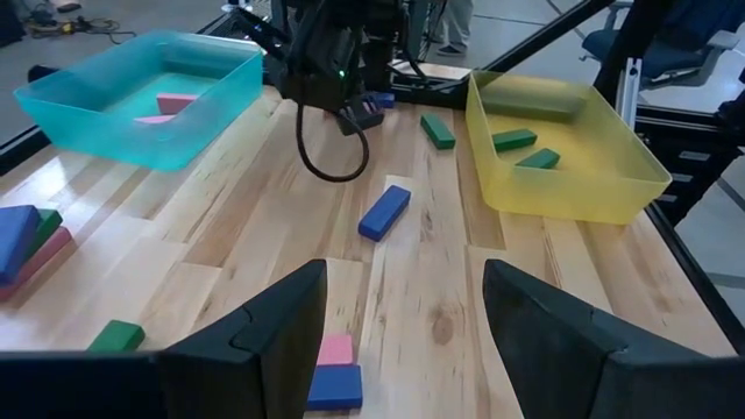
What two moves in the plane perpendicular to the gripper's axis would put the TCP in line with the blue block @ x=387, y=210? 0.1 cm to the right, then 7.5 cm down
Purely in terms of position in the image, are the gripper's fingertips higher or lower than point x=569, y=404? higher
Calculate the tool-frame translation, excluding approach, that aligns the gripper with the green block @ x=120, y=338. 19.1 cm to the left, then 11.9 cm down
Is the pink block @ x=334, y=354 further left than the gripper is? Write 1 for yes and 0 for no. 1
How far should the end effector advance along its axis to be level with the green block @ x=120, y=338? 12.2 cm
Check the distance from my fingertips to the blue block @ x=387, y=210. 28.2 cm
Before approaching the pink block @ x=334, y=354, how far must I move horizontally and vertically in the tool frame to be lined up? 4.0 cm to the left, then 13.3 cm down
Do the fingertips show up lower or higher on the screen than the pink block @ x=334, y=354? higher
